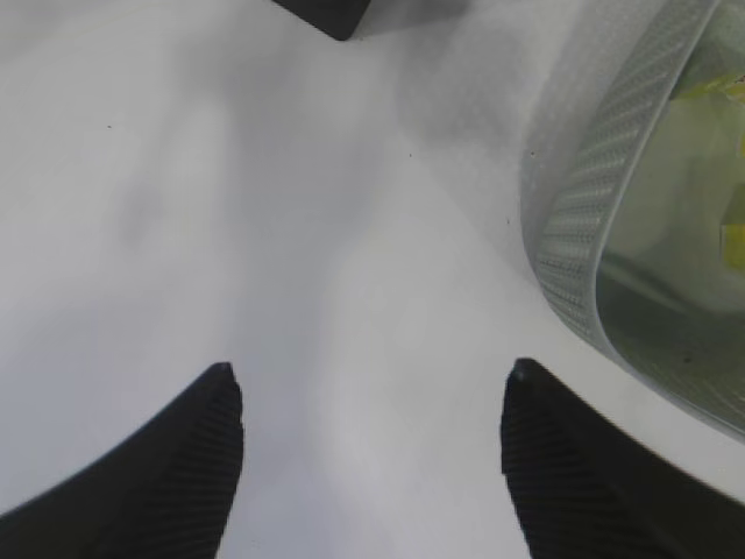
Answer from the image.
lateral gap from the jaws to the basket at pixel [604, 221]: Right: 0.080 meters
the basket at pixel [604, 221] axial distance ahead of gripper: 0.077 meters
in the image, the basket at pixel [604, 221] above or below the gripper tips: Above
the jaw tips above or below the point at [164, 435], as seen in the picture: Above
